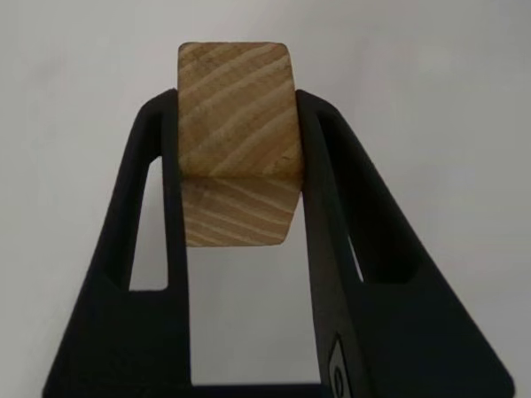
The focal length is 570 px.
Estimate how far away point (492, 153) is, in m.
0.239
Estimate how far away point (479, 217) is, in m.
0.241
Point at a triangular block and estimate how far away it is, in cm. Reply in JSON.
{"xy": [238, 145], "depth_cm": 11.9}
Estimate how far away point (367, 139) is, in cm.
24.0
